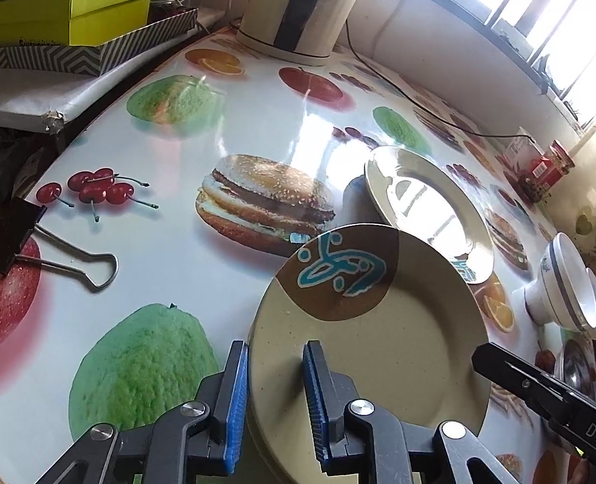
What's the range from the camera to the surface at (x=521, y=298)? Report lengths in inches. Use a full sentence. Measured from the camera, the surface at (x=521, y=298) is 10.5 in away.
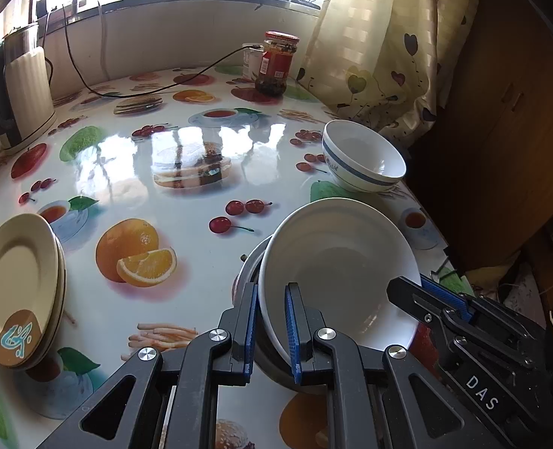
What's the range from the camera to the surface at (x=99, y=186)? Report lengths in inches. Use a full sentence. Measured from the camera, the surface at (x=99, y=186) is 8.0 in away.
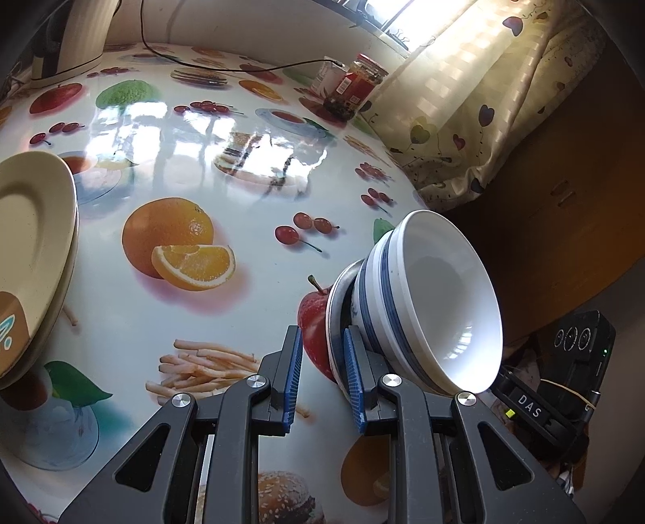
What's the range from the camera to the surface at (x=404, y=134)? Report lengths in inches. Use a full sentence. Measured from the camera, the surface at (x=404, y=134) is 20.5 in away.
